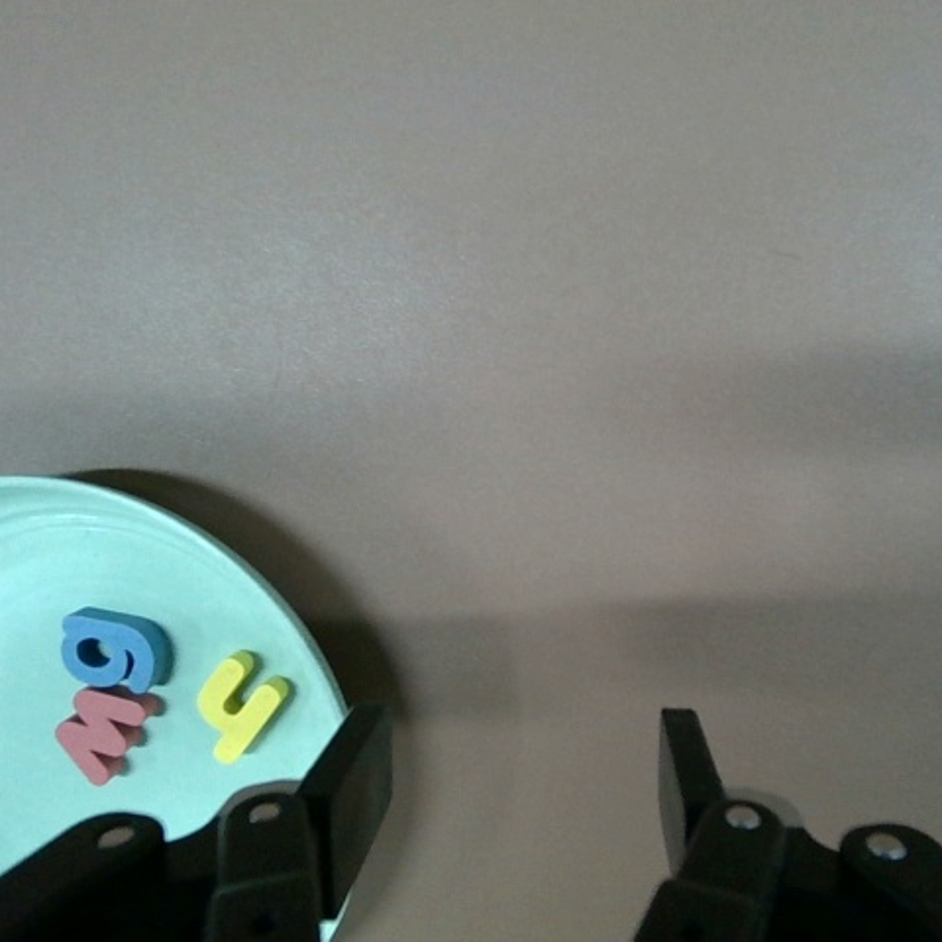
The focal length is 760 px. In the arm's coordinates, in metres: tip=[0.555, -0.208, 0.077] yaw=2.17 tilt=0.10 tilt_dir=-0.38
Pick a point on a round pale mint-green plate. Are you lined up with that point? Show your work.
Round pale mint-green plate: at (36, 550)
Where the gripper would land: (560, 634)
Error right in the image: about -0.175 m
Error up in the image: about 0.029 m
Image right, in the arm's axes = (cos(yaw), sin(yaw)) = (cos(2.17), sin(2.17)) = (-0.564, 0.826)
Image up, in the arm's axes = (-sin(yaw), cos(yaw)) = (-0.826, -0.564)
Move = error right * image right + error up * image up = -0.175 * (-0.564, 0.826) + 0.029 * (-0.826, -0.564) = (0.075, -0.161) m
Target = tip + move = (0.555, -0.208) + (0.075, -0.161) = (0.630, -0.369) m
Length of the move = sqrt(0.075^2 + (-0.161)^2) = 0.178 m
Lined up (within 0.02 m)? 0.178 >= 0.02, so no
